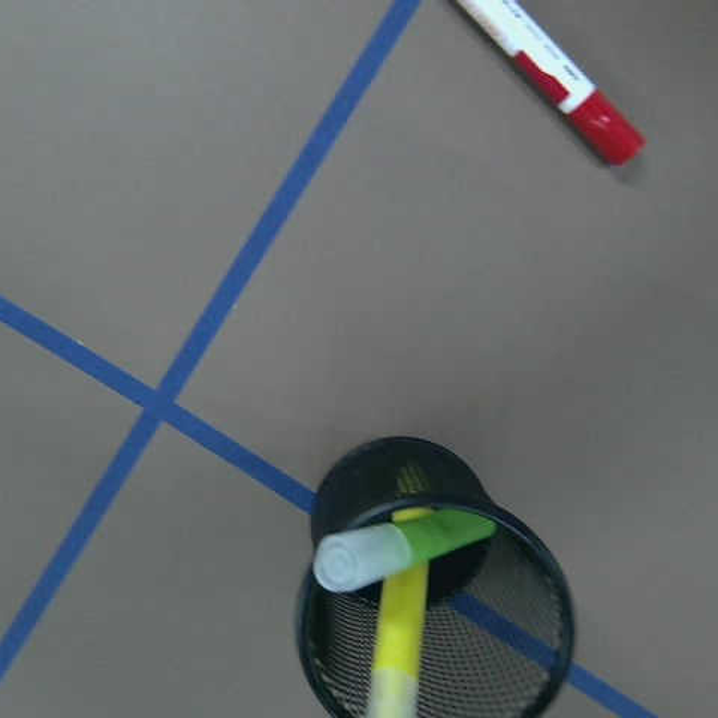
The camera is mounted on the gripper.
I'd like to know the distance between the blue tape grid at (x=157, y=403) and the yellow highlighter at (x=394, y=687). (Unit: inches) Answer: 6 in
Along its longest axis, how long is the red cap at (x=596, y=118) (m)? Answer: 0.03 m
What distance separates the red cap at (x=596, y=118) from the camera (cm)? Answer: 28 cm
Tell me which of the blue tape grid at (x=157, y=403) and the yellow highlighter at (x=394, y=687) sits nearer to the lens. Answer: the yellow highlighter
